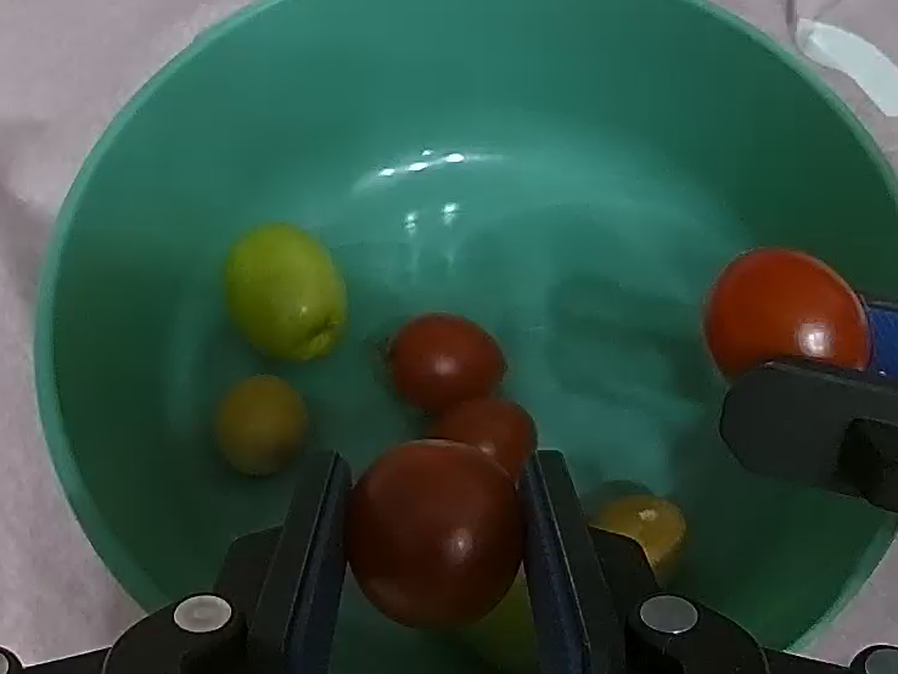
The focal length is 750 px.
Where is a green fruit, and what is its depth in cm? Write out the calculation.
Pixel: (285, 285)
Edge pixels: (285, 224), (285, 359)
Size in pixels = 359 - 224 = 135 px
Physical size ≈ 3.9 cm
Distance = focal length * physical size / size in pixels = 750 * 3.9 / 135 = 21.7 cm
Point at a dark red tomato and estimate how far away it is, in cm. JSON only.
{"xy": [433, 526], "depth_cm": 10.4}
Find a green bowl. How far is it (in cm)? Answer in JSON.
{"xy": [542, 147], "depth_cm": 24.9}
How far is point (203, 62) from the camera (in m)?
0.194
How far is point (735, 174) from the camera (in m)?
0.216
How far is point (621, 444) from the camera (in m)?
0.209
